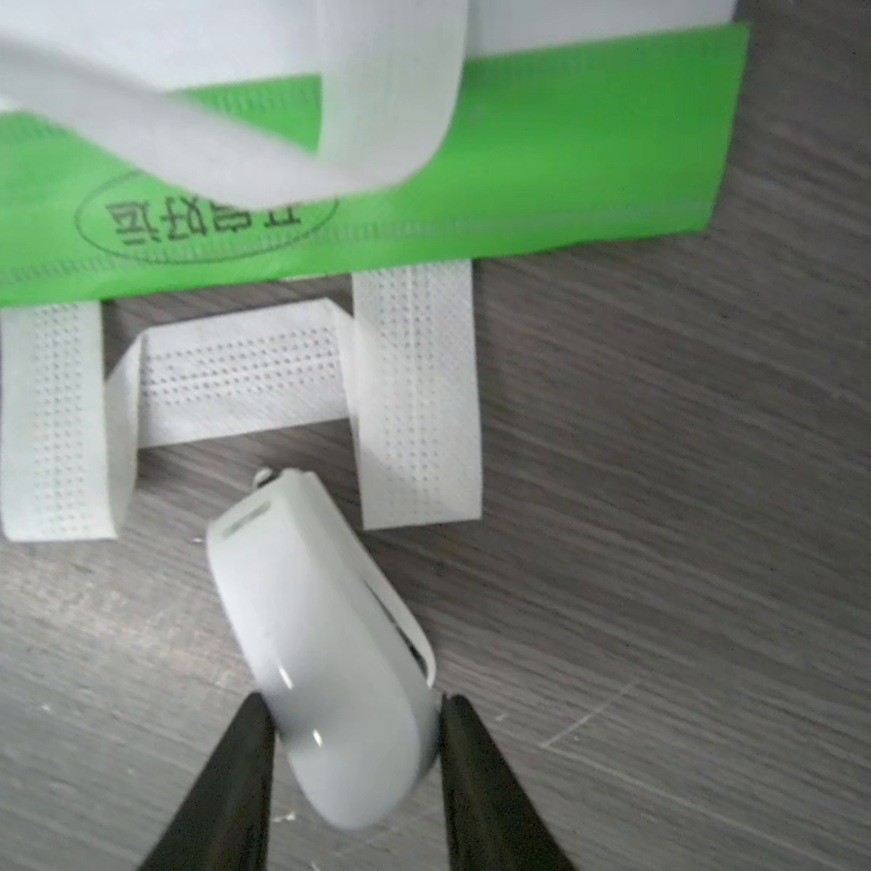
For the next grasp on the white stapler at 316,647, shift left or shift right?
Looks like left.
